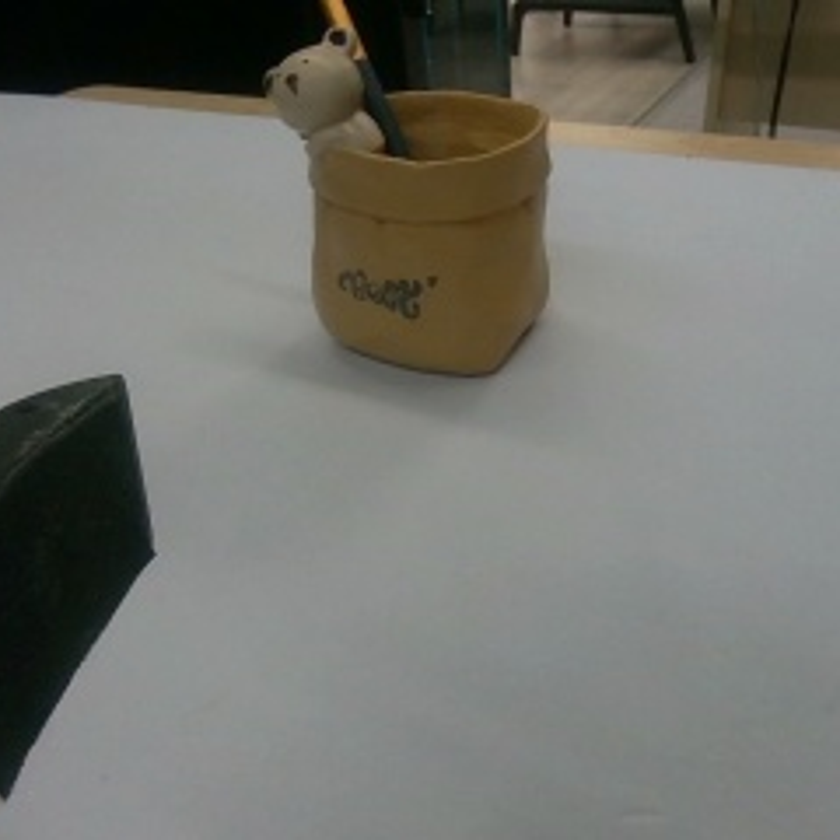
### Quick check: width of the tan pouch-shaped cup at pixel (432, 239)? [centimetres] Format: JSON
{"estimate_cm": 7.6}

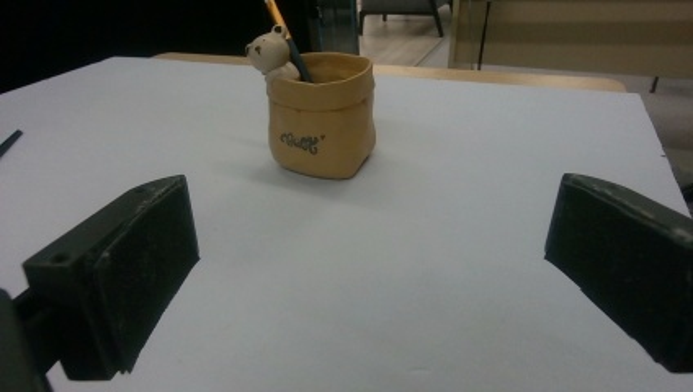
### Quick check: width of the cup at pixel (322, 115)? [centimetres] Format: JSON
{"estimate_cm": 7.5}

